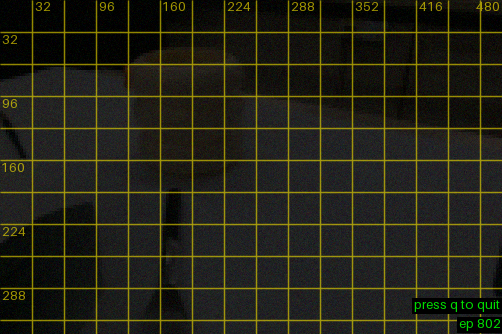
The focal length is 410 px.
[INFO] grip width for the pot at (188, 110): 96 millimetres
